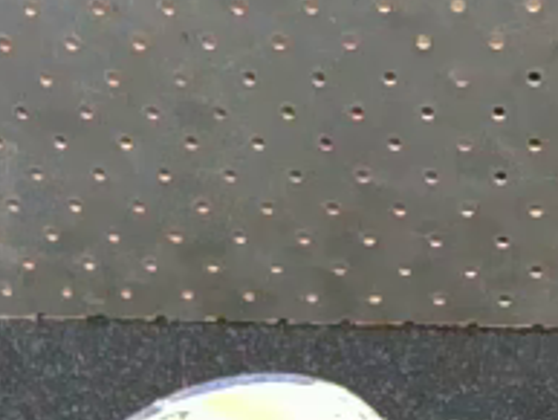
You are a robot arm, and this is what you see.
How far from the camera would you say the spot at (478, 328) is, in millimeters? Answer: roughly 367mm
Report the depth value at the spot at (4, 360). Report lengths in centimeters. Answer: roughly 41.0cm
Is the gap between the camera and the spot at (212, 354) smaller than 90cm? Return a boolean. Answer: true
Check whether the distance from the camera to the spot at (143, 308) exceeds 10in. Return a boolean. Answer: true
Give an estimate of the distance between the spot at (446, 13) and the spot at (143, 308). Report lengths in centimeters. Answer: roughly 18.0cm
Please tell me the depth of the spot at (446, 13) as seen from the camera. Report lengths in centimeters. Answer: roughly 31.8cm
